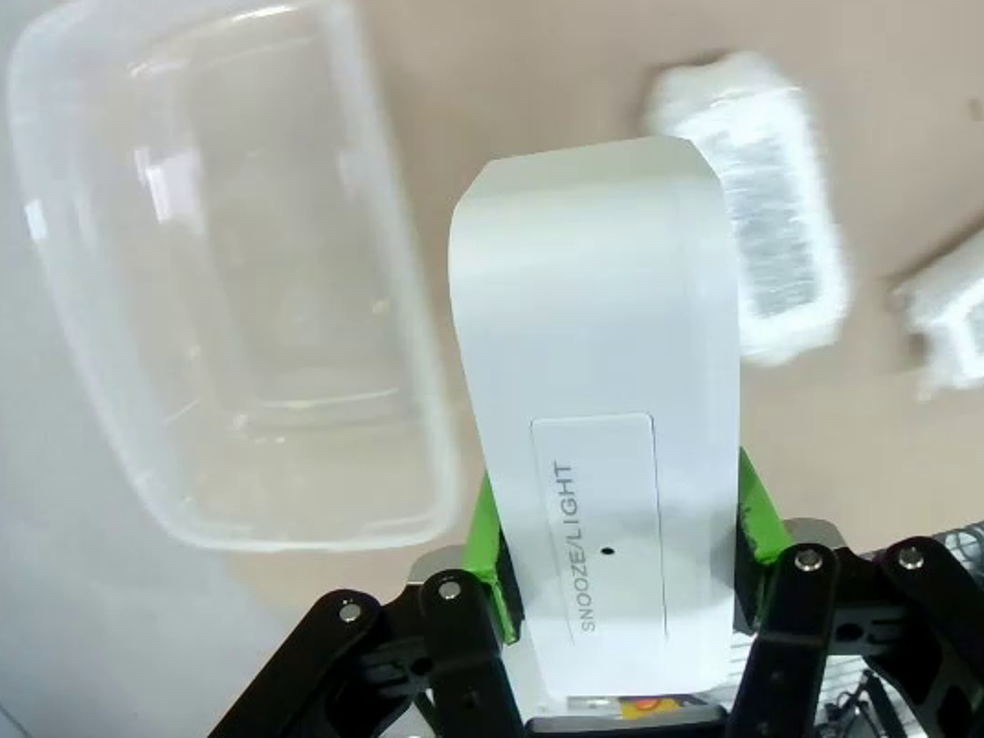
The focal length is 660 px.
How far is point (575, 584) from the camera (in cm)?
12.7
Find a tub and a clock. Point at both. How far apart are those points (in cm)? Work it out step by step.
Tub: at (65, 281), depth ≈ 28.9 cm
Clock: at (597, 390), depth ≈ 10.8 cm
Gap across the image ≈ 28.7 cm
Depth gap = 28.9 - 10.8 = 18.1 cm
Distance = √(gap across the image² + depth gap²) = √(28.7² + 18.1²) = 33.9 cm
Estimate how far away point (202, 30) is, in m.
0.335
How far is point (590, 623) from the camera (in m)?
0.131
